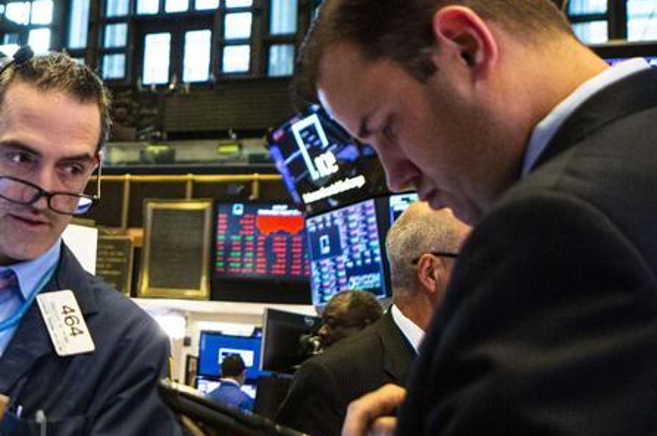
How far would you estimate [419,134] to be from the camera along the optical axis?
1134 mm

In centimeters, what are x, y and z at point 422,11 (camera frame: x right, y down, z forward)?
(11, -24, 111)

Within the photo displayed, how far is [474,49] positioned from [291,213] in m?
8.77

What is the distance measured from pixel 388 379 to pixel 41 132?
4.72ft

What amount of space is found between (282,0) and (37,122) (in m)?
14.2

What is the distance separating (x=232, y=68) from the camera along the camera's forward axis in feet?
51.0

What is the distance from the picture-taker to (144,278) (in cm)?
1125

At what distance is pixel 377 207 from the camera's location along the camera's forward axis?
229 inches

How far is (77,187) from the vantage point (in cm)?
186

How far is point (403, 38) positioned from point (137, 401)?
871 mm

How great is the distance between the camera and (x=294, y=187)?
6.37m

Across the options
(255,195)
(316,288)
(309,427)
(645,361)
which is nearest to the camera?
(645,361)

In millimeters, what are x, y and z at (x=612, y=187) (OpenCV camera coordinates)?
(253, -28, 873)

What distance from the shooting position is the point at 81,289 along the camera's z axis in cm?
178

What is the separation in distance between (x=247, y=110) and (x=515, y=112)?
44.8ft

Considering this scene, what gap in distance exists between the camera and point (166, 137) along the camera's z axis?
14.7 m

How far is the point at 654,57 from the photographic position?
451 cm

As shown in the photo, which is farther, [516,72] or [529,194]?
[516,72]

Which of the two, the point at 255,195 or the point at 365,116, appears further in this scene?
the point at 255,195

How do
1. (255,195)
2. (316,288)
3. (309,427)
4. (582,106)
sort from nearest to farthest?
(582,106), (309,427), (316,288), (255,195)

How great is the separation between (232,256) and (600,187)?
9461 mm

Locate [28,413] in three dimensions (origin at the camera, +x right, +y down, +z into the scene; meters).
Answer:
(-0.52, 0.34, 1.59)

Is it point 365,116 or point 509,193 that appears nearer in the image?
point 509,193
